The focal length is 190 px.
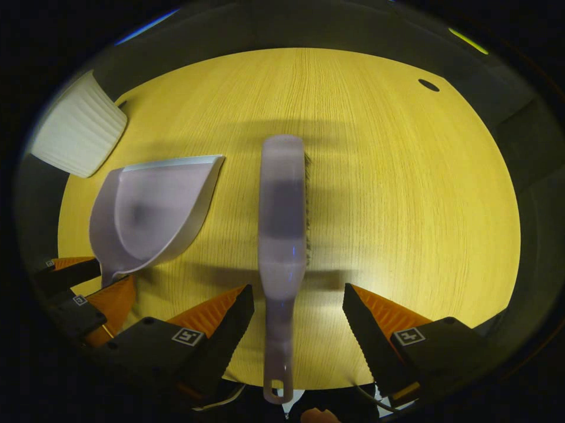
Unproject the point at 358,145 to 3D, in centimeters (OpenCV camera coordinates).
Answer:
(8.7, -8.8, 19.6)

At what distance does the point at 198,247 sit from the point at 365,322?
6.91 inches

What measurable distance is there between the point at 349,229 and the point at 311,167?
0.08 metres

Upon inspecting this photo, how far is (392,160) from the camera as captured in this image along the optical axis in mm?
186

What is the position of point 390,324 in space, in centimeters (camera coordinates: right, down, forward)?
(5.9, 7.1, 7.4)

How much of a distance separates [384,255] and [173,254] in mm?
213

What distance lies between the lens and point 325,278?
0.540 feet

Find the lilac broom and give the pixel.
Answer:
(282,235)

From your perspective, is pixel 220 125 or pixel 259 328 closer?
pixel 259 328

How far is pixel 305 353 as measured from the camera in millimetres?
145

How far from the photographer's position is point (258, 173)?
20.0cm

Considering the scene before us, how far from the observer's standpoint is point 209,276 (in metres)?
0.18

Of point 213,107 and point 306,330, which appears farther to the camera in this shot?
point 213,107

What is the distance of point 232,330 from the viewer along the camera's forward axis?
3.64 inches

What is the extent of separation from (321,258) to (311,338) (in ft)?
0.32

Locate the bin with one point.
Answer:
(79, 141)

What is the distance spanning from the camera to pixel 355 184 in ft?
0.60

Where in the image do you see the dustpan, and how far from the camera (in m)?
(152, 211), 0.207 m

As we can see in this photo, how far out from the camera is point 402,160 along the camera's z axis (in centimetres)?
18.5
